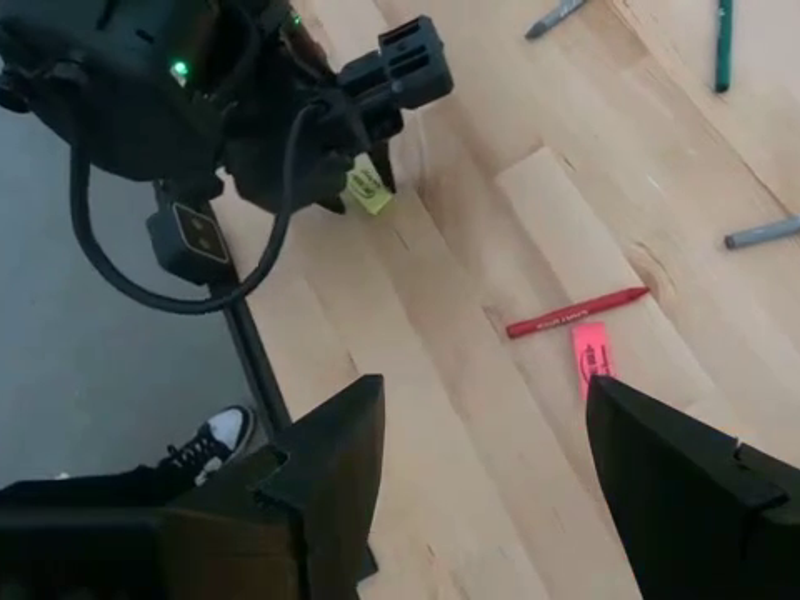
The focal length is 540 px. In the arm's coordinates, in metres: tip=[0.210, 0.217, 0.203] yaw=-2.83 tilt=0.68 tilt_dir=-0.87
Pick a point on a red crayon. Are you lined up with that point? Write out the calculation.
Red crayon: pixel (574, 312)
Where the gripper would land if lowered vertically: (571, 431)
Gap right in the image: about 0.006 m
Gap up in the image: about 0.071 m
Image right, in the arm's axes = (cos(yaw), sin(yaw)) = (cos(-2.83), sin(-2.83)) = (-0.952, -0.307)
Image up, in the arm's axes = (-sin(yaw), cos(yaw)) = (0.307, -0.952)
Move = gap right * image right + gap up * image up = 0.006 * (-0.952, -0.307) + 0.071 * (0.307, -0.952) = (0.016, -0.069) m
Target = tip + move = (0.210, 0.217) + (0.016, -0.069) = (0.226, 0.148) m
Distance to move = sqrt(0.016^2 + (-0.069)^2) = 0.071 m
Lined up (within 0.02 m)? 0.071 >= 0.02, so no
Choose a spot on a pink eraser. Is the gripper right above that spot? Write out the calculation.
Pink eraser: pixel (590, 354)
Where the gripper would land if lowered vertically: (571, 431)
Gap right in the image: about 0.014 m
Gap up in the image: about 0.044 m
Image right, in the arm's axes = (cos(yaw), sin(yaw)) = (cos(-2.83), sin(-2.83)) = (-0.952, -0.307)
Image up, in the arm's axes = (-sin(yaw), cos(yaw)) = (0.307, -0.952)
Move = gap right * image right + gap up * image up = 0.014 * (-0.952, -0.307) + 0.044 * (0.307, -0.952) = (0.000, -0.046) m
Target = tip + move = (0.210, 0.217) + (0.000, -0.046) = (0.210, 0.171) m
Distance to move = sqrt(0.000^2 + (-0.046)^2) = 0.046 m
Lined up (within 0.02 m)? 0.046 >= 0.02, so no
